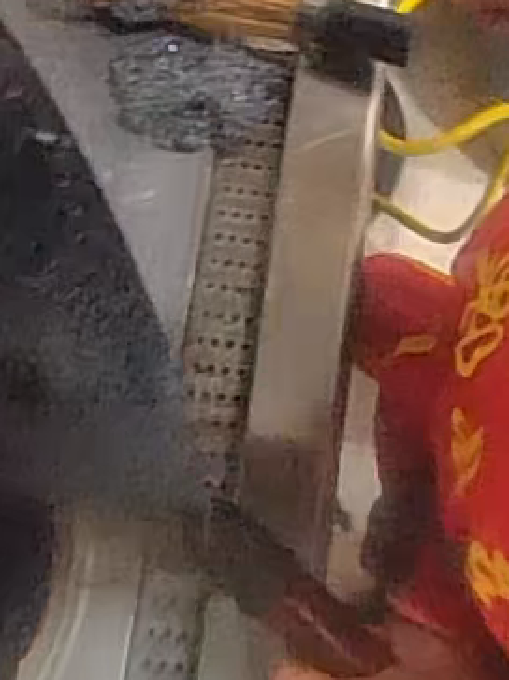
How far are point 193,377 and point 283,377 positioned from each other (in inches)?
23.77

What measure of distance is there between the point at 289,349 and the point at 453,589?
789mm

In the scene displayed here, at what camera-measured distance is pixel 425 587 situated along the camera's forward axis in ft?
2.091

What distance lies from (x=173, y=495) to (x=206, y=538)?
0.688 feet

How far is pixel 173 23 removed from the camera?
84.3 cm

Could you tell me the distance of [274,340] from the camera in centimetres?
139.8

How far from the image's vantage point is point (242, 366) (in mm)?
823

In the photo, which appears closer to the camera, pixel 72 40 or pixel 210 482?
pixel 210 482

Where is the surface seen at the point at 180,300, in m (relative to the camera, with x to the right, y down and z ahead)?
(-0.059, -0.033, 0.860)

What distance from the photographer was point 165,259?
2.808ft

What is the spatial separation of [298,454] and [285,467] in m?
0.020

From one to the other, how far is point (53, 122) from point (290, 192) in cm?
91.9

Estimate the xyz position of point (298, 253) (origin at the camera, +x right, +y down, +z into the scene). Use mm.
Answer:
(58, -113, 1373)

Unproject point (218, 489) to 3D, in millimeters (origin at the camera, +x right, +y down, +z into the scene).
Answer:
(-26, 107, 800)

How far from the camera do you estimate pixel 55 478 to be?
78.6 cm

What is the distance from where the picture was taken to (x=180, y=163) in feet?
2.792

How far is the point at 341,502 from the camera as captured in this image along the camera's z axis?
946 millimetres

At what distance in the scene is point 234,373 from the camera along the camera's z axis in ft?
2.690

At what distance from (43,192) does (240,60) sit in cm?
42.0
